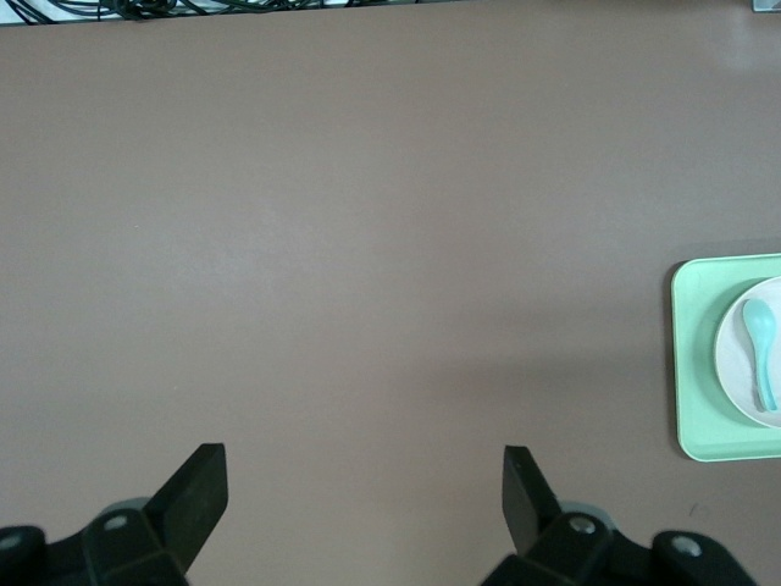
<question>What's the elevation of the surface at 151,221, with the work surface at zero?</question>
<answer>It's 0.0 inches up.</answer>
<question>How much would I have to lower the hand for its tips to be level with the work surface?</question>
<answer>The tips are 17.8 inches up.</answer>
